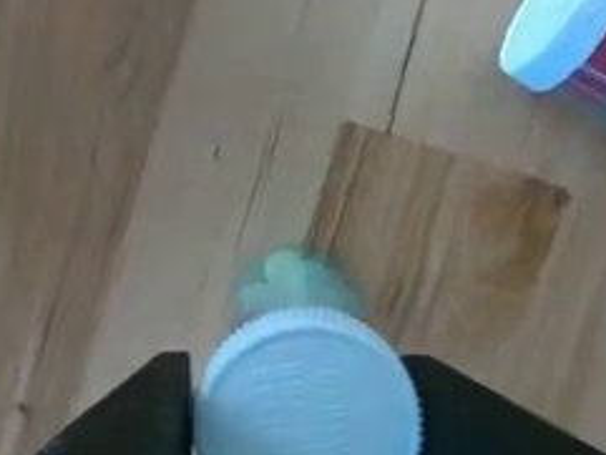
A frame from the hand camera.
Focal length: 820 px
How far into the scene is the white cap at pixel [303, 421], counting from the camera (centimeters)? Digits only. 8.9
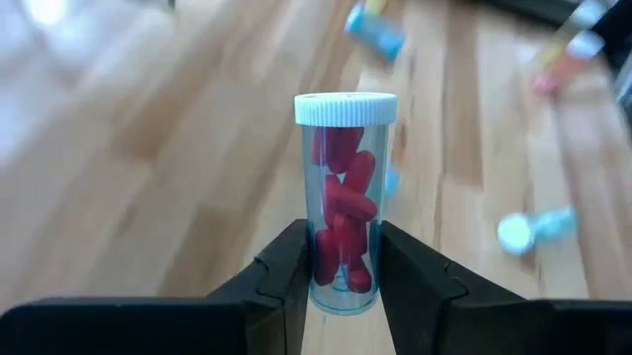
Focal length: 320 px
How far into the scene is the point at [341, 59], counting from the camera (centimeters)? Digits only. 33.4
